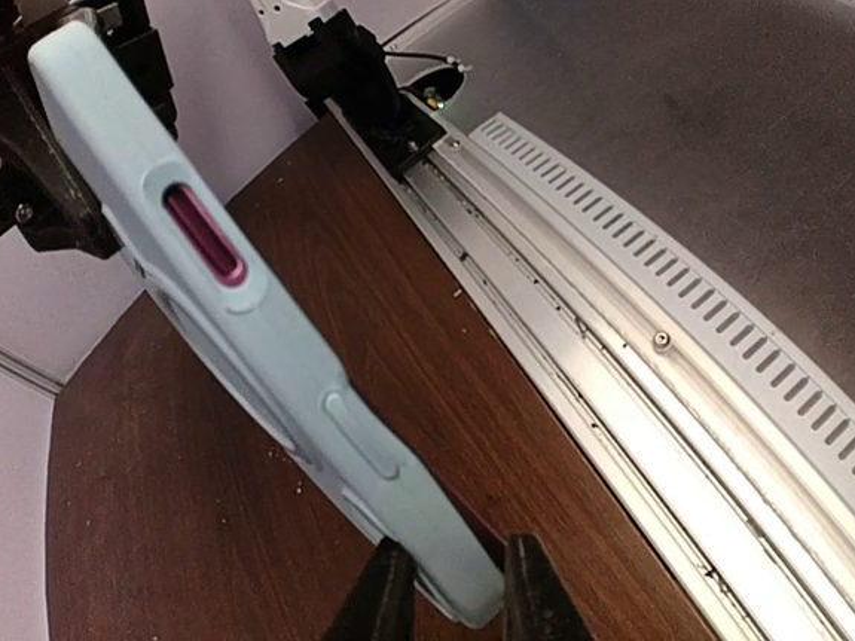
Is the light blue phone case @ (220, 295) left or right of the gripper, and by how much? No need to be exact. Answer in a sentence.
The horizontal offset in the image from the tool tip to the light blue phone case @ (220, 295) is 3 centimetres to the left.
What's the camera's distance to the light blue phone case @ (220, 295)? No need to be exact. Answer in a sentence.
The light blue phone case @ (220, 295) lies at roughly 7 centimetres from the camera.
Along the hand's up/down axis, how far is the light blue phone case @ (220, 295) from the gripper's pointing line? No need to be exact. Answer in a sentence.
The up/down move of the end effector in its own frame that lines it up with the light blue phone case @ (220, 295) is 6 centimetres up.
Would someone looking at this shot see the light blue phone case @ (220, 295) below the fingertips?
No.
